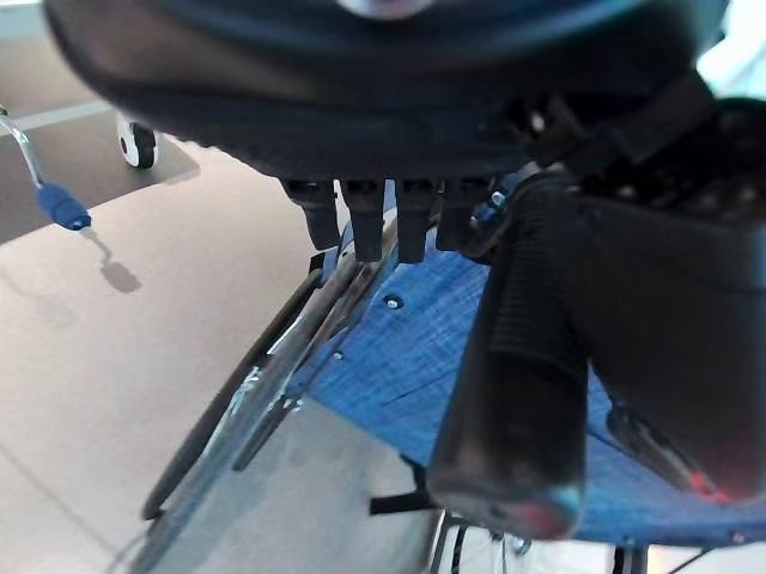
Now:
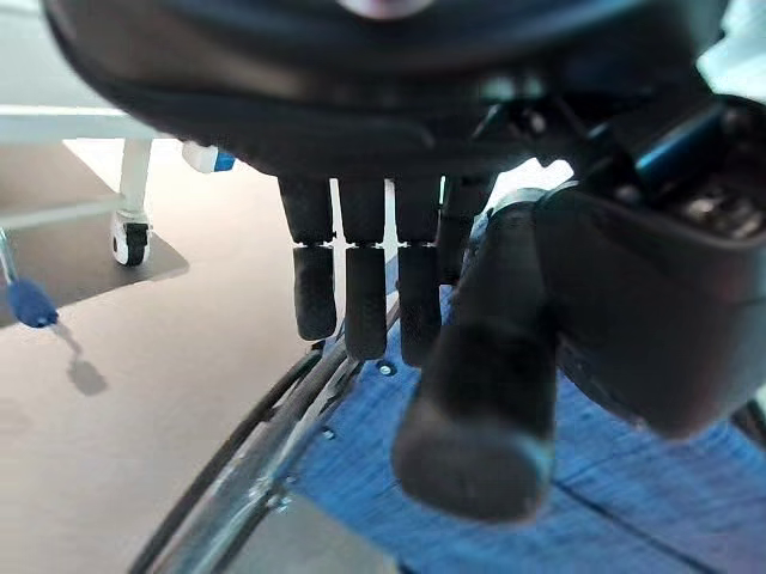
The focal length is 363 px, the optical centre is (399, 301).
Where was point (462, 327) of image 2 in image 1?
moved
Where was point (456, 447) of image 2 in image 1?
moved
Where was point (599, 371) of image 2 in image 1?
on the gripper
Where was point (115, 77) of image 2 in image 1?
on the gripper
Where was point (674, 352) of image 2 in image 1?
on the gripper
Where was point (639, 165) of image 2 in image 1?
on the gripper
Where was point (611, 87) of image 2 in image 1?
on the gripper
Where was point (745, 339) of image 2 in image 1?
on the gripper
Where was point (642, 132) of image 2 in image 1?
on the gripper
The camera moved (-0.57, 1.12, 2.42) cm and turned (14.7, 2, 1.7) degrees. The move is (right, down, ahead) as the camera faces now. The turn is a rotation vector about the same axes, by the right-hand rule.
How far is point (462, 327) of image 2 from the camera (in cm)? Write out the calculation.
In image 1: it moved, so can't triangulate
Estimated depth ≈ 9.4 cm
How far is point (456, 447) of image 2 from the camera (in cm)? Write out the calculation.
In image 1: it moved, so can't triangulate
Estimated depth ≈ 6.8 cm
